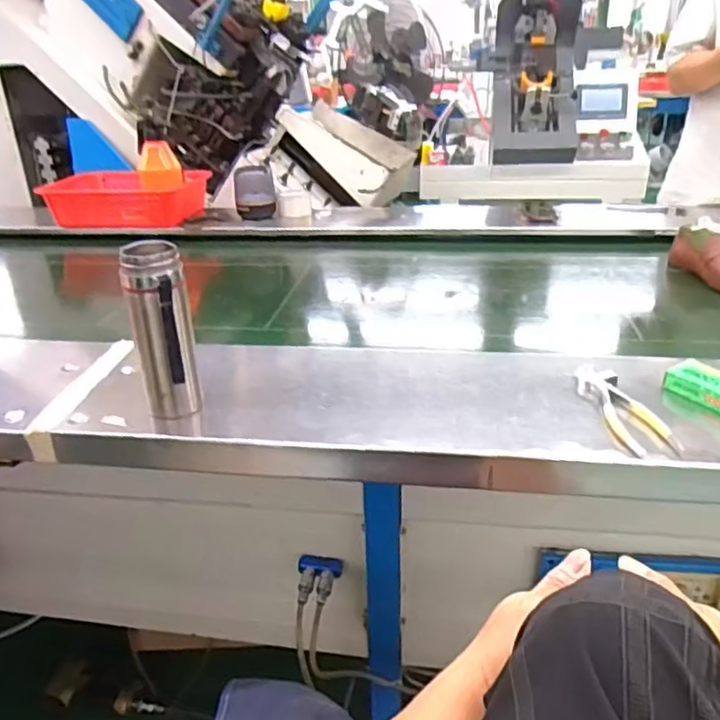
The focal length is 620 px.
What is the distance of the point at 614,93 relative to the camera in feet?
8.142

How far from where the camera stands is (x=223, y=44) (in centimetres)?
175.1

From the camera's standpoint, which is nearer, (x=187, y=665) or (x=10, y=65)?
(x=187, y=665)

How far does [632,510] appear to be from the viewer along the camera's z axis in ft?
2.897

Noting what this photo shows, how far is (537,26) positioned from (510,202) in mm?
635

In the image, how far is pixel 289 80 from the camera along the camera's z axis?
2011mm

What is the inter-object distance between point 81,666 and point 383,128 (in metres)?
1.622

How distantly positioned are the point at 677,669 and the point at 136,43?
205.0 cm

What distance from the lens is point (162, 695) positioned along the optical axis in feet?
3.956

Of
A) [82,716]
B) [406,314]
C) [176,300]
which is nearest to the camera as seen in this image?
[176,300]

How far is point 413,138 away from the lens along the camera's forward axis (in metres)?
1.972

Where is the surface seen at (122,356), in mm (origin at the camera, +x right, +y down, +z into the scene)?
(-337, -6, 884)

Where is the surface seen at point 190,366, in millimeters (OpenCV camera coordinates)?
(-202, 8, 743)

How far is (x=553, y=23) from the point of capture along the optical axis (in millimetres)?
2291

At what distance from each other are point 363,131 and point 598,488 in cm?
151.0

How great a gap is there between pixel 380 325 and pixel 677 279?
1.524m

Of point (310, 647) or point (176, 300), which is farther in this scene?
point (310, 647)

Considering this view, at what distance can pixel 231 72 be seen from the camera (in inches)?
71.95

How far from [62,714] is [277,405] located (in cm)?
83.7

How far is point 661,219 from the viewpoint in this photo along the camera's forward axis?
63.66 inches

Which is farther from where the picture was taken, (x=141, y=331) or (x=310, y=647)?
(x=310, y=647)

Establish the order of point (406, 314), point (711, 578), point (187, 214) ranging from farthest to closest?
point (406, 314), point (187, 214), point (711, 578)

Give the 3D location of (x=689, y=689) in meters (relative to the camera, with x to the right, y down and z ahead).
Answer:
(0.171, 0.171, 0.323)
